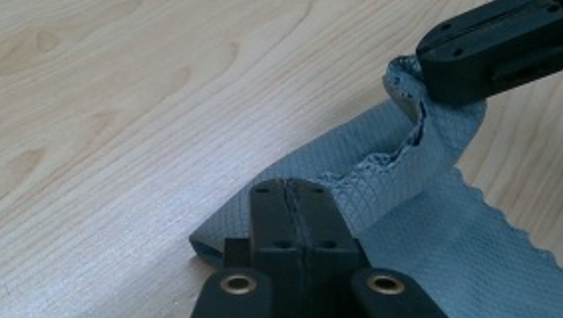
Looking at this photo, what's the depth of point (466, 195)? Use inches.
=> Around 8.5 inches.
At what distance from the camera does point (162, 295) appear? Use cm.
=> Around 15.9 centimeters.
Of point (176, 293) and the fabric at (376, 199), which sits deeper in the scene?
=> Point (176, 293).
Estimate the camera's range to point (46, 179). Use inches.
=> Around 6.9 inches.
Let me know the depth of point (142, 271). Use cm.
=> Around 16.2 centimeters.
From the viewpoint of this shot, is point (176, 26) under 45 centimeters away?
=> Yes.
